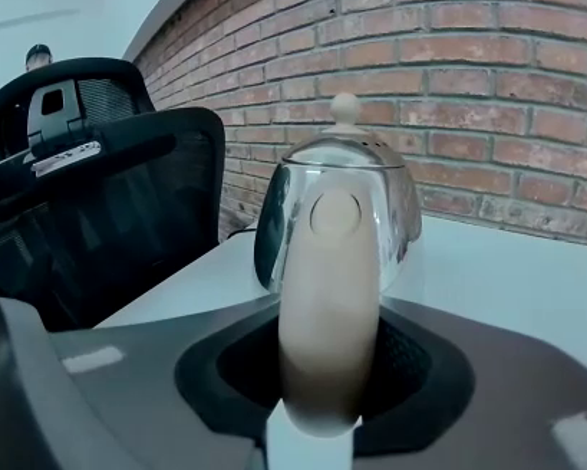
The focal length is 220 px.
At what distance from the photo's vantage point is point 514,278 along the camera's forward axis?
23.6 cm

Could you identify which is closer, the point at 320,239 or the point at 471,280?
the point at 320,239

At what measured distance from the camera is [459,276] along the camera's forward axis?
27.4 cm

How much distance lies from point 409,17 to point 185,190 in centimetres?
52.6

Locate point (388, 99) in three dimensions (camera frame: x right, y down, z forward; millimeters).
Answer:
(181, -259, 341)

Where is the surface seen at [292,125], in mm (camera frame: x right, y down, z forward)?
(-11, -285, 528)

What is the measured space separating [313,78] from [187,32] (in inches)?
27.16

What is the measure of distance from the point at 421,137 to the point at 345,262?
387mm

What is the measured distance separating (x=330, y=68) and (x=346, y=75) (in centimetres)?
4.4

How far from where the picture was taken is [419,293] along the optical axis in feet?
0.900

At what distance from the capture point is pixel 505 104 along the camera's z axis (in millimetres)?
210

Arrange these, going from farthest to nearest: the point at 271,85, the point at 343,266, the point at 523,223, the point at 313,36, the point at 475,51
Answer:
the point at 271,85 > the point at 313,36 > the point at 523,223 > the point at 475,51 > the point at 343,266

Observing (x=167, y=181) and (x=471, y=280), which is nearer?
(x=471, y=280)

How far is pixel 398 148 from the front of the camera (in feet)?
1.255

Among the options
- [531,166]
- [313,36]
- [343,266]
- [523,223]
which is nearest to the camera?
[343,266]

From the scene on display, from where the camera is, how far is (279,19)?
0.379 metres

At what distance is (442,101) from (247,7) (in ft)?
1.937

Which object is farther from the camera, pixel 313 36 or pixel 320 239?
pixel 313 36

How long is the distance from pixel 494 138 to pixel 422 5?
277 millimetres

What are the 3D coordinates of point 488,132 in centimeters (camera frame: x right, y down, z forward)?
(33.6, -16.2, 25.5)

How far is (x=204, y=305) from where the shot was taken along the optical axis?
0.329m

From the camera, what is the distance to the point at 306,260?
0.303 feet

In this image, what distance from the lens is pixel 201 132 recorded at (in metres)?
0.350
